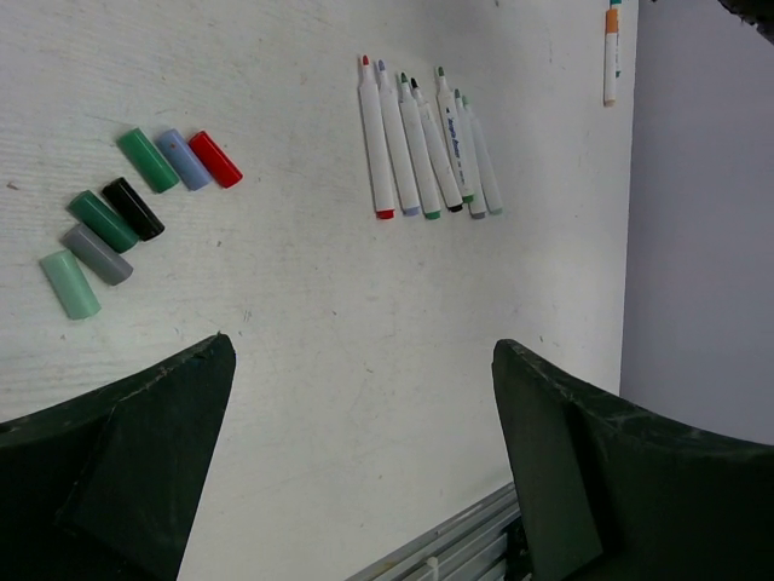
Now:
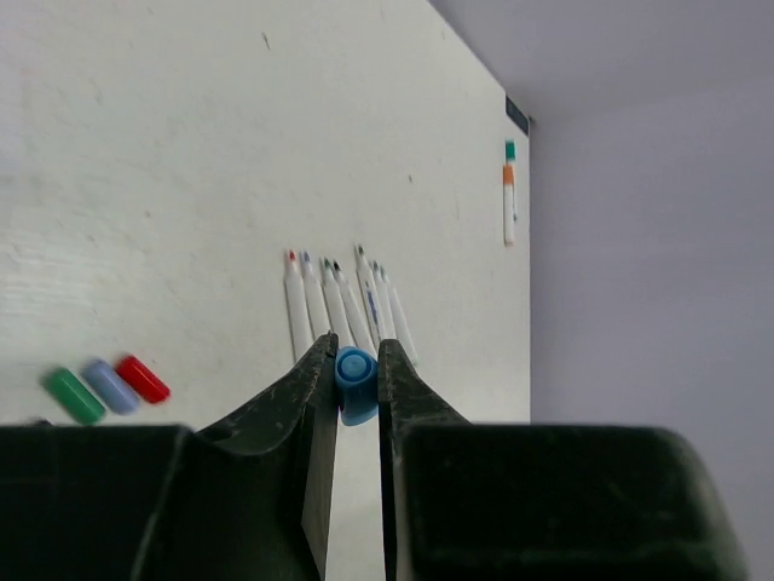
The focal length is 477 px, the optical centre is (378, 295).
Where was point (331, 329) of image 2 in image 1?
[409, 152]
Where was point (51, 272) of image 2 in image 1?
[117, 27]
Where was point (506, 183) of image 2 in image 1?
[609, 30]
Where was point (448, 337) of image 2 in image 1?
[536, 192]
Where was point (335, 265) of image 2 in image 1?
[413, 82]
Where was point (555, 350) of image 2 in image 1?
[657, 231]
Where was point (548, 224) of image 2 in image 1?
[657, 87]
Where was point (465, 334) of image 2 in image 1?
[555, 194]
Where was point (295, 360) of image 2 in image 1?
[371, 177]
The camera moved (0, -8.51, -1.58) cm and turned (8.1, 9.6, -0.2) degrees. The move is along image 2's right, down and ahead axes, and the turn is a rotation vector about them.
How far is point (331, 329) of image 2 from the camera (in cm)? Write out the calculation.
Same point in image 1: (409, 152)
Lens distortion: small
Without the rotation = (409, 152) rotated by (-8.1, -9.6, 0.2) degrees = (329, 223)
Parallax in y = 223 − 329 = -106 px
Pixels from centre = 223 − 295 = -72 px
Depth = (focal length × move down − pixels from centre × move ahead) / parallax = (477 × (-8.51) − (-72) × (-1.58)) / (-106) = (-4059.27 − 113.76) / (-106) = -4173.03 / (-106) = 39.4 cm
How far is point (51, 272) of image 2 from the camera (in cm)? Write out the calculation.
Same point in image 1: (117, 27)
Lens distortion: small
Without the rotation = (117, 27) rotated by (-8.1, -9.6, 0.2) degrees = (26, 85)
Parallax in y = 85 − 272 = -187 px
Pixels from centre = 85 − 295 = -210 px
Depth = (focal length × move down − pixels from centre × move ahead) / parallax = (477 × (-8.51) − (-210) × (-1.58)) / (-187) = (-4059.27 − 331.8) / (-187) = -4391.07 / (-187) = 23.5 cm
